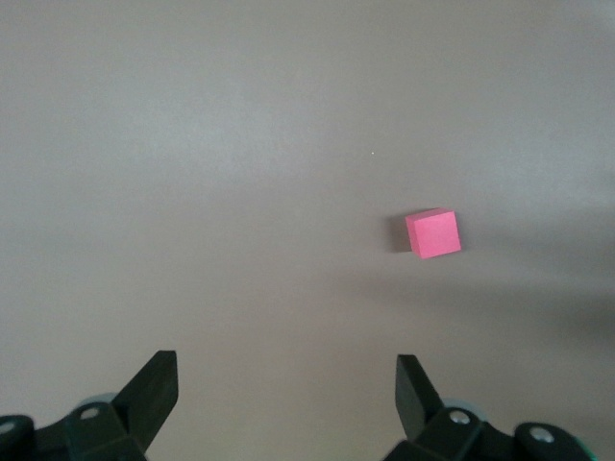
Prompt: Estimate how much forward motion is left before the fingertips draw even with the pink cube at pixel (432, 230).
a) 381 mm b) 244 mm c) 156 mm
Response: a

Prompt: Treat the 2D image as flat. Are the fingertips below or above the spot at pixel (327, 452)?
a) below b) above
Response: b

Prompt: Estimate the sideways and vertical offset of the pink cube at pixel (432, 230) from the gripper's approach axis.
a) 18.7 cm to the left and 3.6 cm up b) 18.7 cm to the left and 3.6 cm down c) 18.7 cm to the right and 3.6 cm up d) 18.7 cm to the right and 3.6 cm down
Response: c

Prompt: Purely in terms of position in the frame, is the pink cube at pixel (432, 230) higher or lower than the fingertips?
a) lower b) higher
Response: b

